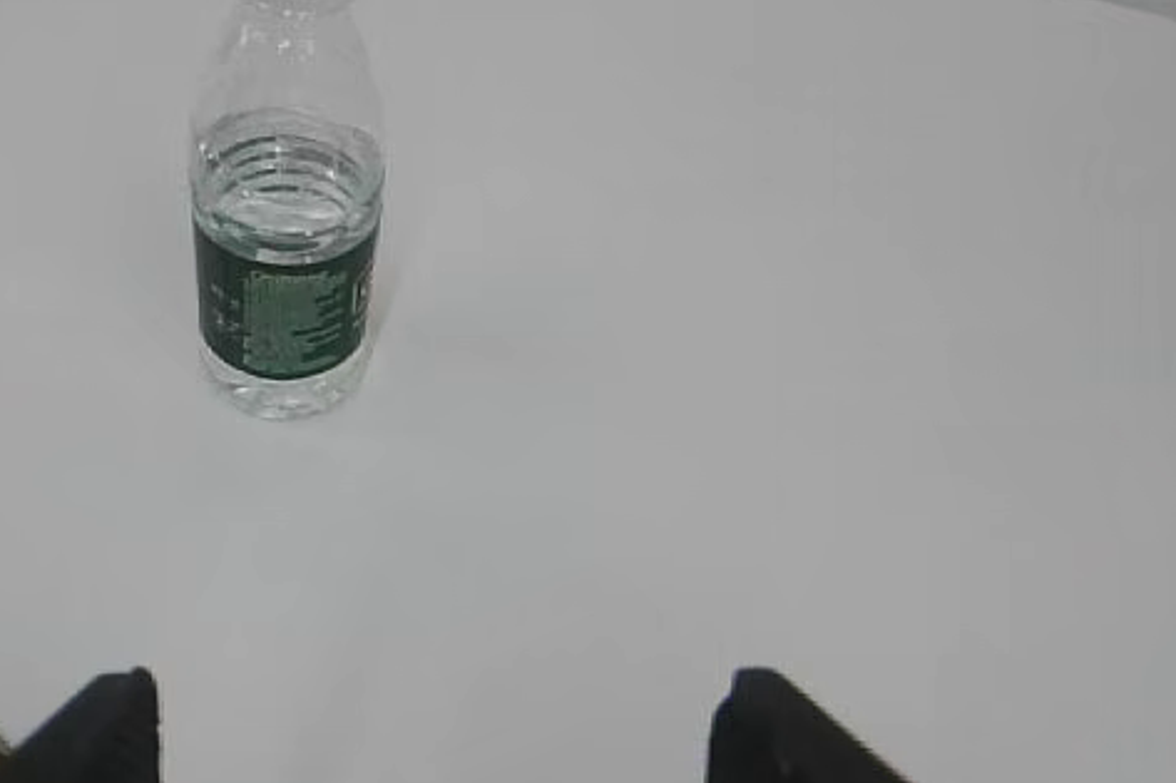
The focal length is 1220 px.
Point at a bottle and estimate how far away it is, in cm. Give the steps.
Pixel: (289, 185)
Edges: (192, 161), (386, 161)
Size in the image = 386 - 192 = 194 px
Physical size ≈ 5.8 cm
Depth = focal length * physical size / size in the image = 1220 * 5.8 / 194 = 36.5 cm
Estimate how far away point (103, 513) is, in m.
0.402
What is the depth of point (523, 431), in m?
0.445
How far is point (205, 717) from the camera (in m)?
0.364
